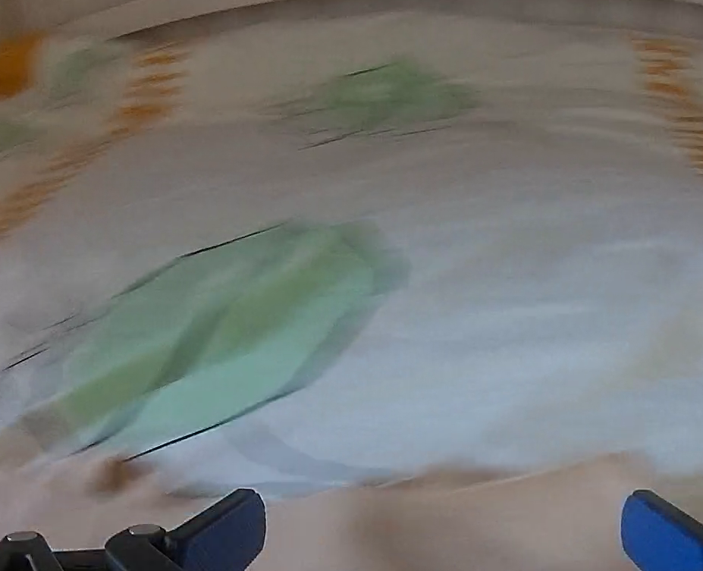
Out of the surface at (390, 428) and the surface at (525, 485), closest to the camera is the surface at (525, 485).
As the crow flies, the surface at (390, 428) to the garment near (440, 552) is 7.9 cm.
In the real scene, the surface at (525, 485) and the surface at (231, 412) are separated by 15.7 cm, point to point.
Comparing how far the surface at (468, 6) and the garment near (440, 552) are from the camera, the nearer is the garment near (440, 552).
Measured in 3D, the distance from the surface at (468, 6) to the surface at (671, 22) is 39.2 cm.
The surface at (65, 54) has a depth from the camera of 101.4 cm.
